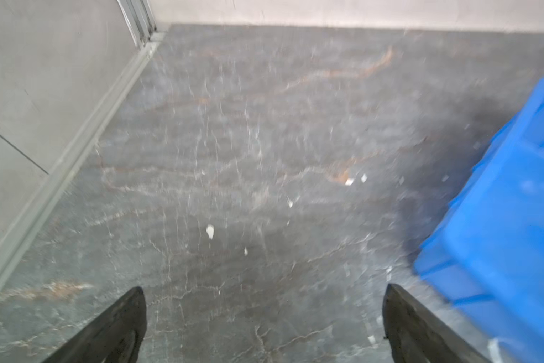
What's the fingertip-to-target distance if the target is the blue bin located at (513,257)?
approximately 0.195 metres

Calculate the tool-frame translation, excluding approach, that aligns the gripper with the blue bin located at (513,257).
right: 0.180 metres, then down: 0.041 metres

